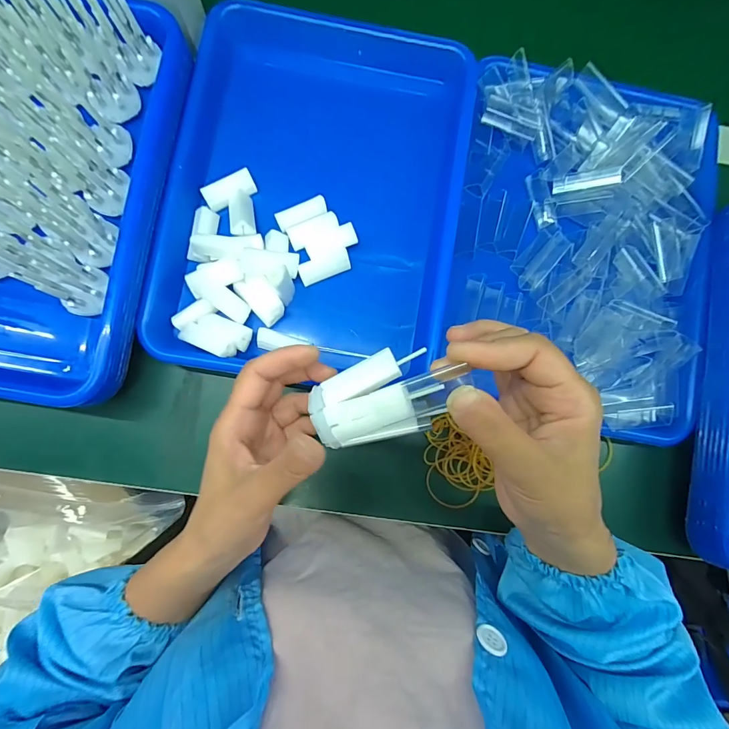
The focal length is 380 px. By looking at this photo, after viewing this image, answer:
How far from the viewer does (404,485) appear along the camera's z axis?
33.7 cm

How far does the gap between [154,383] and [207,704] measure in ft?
0.810

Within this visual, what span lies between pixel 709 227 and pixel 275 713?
0.499 meters

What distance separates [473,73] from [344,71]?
0.126 m

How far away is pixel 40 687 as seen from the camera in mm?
236

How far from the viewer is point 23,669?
24.1 centimetres

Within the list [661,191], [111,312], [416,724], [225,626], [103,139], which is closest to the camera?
[416,724]

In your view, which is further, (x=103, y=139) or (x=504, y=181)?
(x=504, y=181)

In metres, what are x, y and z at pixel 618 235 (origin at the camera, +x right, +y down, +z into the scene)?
(0.231, -0.116, 0.346)

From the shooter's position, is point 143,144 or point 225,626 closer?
point 225,626

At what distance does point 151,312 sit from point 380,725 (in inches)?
12.69

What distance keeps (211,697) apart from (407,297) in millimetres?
304

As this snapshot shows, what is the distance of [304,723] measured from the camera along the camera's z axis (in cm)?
17.8

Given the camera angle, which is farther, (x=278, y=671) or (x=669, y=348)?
(x=669, y=348)

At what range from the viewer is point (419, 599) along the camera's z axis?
0.259m

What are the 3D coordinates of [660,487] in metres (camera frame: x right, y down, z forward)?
(0.280, 0.117, 0.345)

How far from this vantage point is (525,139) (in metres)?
0.371

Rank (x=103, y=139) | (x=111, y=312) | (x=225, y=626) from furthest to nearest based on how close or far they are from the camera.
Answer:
1. (x=103, y=139)
2. (x=111, y=312)
3. (x=225, y=626)

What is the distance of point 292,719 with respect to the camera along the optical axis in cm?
17.9

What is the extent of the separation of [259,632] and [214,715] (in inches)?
1.82

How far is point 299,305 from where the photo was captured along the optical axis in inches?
13.59

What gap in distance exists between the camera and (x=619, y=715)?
0.756ft

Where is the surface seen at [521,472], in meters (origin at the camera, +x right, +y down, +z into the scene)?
(0.077, 0.053, 0.179)
